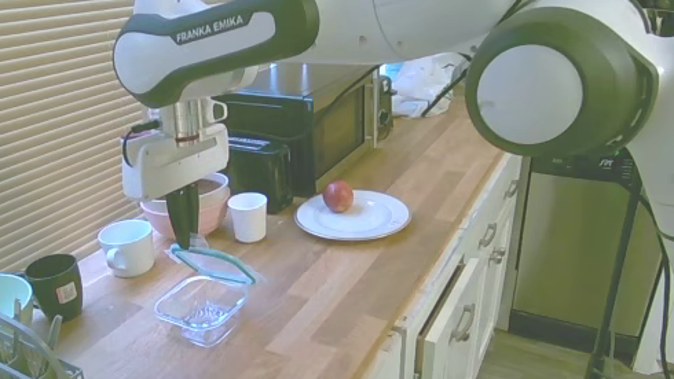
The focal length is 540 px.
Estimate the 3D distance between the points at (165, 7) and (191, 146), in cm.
18.6
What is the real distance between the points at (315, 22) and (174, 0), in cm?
25.9
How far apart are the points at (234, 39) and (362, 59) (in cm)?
12.2
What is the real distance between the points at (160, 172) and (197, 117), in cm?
8.8
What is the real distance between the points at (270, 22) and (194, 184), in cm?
34.7
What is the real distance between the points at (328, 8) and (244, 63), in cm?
9.4
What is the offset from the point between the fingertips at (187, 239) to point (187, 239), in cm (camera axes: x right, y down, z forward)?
0.2, 0.0, -1.3
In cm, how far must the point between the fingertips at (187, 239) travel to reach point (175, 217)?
4.3
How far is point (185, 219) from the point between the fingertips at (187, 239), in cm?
4.4
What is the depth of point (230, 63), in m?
0.523
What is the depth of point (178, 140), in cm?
72.9
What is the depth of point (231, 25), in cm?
50.5
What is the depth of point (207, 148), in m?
0.793
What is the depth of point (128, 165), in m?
0.687
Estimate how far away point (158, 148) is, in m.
0.703
